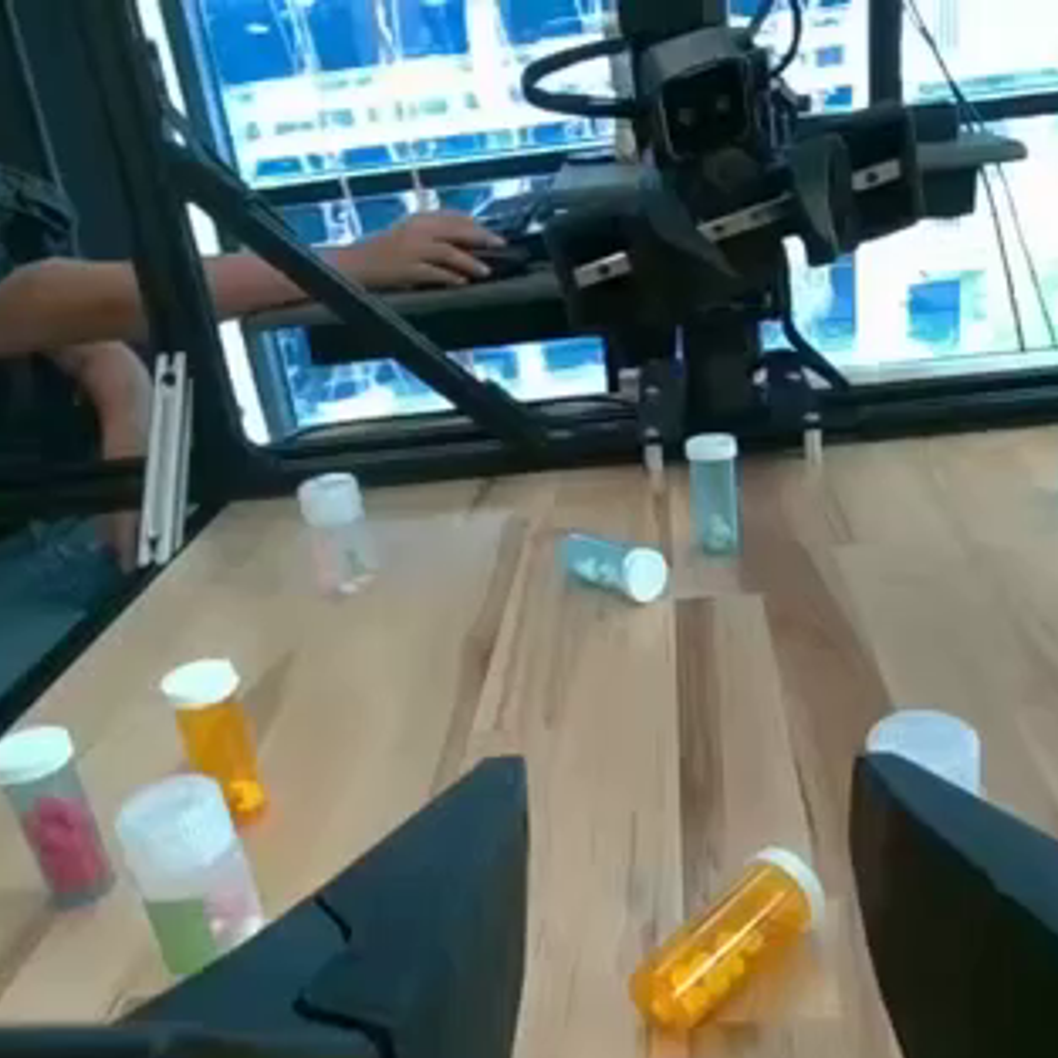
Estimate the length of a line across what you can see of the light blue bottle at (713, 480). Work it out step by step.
Physical span ≈ 6.5 cm
Edges: (713, 434), (713, 552)
Apparent span = 552 - 434 = 118 px
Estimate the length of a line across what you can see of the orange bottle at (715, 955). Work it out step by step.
Physical span ≈ 6.6 cm
Edges: (651, 1018), (809, 866)
Apparent span = √((809 - 651)² + (1018 - 866)²) = 219 px
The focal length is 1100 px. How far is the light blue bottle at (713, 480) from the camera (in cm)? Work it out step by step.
Depth = focal length · physical span / apparent span = 1100 · 6.5 / 118 = 60.6 cm
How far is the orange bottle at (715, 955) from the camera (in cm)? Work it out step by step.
Depth = focal length · physical span / apparent span = 1100 · 6.6 / 219 = 33.2 cm
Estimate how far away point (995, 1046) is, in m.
0.076
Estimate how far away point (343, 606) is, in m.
0.598
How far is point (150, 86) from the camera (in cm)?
68.0
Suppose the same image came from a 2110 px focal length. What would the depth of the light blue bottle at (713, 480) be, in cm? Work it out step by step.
Depth = focal length · physical span / apparent span = 2110 · 6.5 / 118 = 116.2 cm
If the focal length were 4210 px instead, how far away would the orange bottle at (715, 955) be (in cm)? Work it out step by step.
Depth = focal length · physical span / apparent span = 4210 · 6.6 / 219 = 126.9 cm
